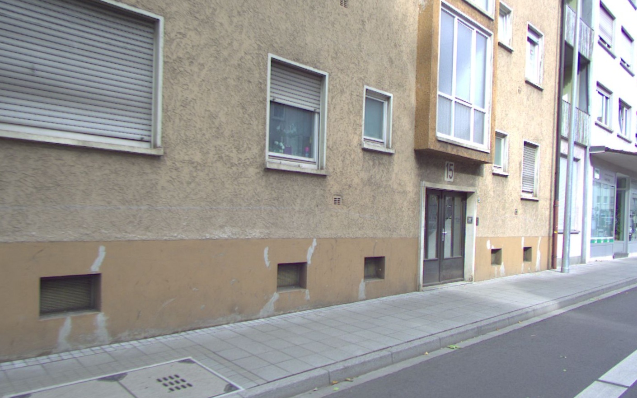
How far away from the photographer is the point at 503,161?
11653 mm

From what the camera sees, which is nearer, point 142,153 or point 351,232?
point 142,153

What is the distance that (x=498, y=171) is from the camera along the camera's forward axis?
36.4 feet

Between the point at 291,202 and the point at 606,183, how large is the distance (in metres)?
16.5

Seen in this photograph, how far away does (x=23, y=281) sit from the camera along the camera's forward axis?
389cm

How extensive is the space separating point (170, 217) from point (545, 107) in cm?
1179

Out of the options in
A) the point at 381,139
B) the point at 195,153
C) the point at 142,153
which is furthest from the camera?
the point at 381,139

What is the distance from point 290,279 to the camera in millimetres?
6517

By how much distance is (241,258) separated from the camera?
18.7 feet

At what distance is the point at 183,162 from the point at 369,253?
3716 millimetres

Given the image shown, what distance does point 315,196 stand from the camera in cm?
670

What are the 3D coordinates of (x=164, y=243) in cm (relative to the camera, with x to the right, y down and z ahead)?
(-175, 48, 492)

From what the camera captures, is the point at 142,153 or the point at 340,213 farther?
the point at 340,213

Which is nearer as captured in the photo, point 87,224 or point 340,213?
point 87,224

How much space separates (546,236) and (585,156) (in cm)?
432

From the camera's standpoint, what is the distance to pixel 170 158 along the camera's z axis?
4.99m

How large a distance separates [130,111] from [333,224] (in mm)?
3427

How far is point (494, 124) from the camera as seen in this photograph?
1030 cm

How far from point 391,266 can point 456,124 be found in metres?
3.17

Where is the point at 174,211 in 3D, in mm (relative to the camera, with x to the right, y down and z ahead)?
(-1662, 140, 5034)

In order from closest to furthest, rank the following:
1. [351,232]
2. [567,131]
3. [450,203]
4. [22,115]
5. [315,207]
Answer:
[22,115], [315,207], [351,232], [450,203], [567,131]

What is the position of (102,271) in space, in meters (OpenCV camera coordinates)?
(-2.22, 0.72, 4.39)

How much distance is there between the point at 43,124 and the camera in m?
4.12
